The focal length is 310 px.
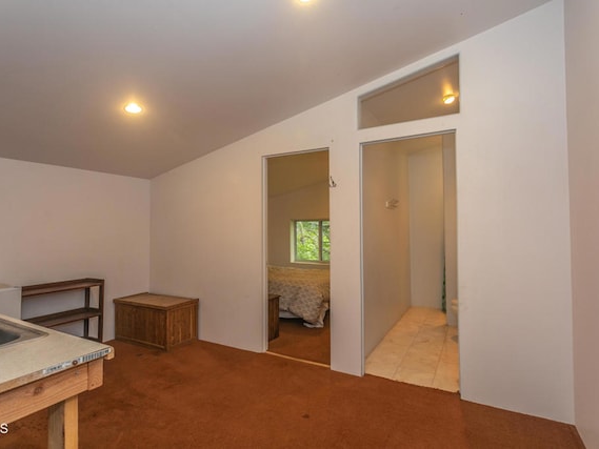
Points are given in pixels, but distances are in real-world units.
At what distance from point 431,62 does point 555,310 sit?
6.70 feet

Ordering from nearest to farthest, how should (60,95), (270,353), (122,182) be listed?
1. (60,95)
2. (270,353)
3. (122,182)

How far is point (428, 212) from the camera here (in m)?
5.29

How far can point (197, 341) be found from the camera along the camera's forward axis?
358cm

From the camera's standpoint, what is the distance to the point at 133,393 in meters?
2.42

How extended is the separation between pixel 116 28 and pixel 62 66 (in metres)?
0.51

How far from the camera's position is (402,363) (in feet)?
9.80

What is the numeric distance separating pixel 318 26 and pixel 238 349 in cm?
303

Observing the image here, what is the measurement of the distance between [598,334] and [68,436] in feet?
8.08

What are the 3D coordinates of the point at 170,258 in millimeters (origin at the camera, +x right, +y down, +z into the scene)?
(-1629, 426, 3881)

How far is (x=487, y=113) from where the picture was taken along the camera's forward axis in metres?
2.27

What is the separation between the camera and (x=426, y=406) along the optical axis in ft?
7.32

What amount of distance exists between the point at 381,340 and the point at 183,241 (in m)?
2.63

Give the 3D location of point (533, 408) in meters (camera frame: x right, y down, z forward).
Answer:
(1.60, 1.27, 2.11)

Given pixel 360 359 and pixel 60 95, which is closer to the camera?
pixel 60 95

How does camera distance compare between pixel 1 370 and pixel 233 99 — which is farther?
pixel 233 99

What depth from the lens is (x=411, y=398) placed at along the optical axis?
7.70 feet

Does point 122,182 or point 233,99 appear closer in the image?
point 233,99

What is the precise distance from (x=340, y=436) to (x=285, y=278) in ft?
9.14

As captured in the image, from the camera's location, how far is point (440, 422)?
205 cm

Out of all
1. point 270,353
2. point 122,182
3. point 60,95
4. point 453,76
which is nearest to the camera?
point 60,95

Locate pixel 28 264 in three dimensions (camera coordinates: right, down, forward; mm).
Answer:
(-2628, 390, 3000)

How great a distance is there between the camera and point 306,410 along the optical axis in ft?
7.14
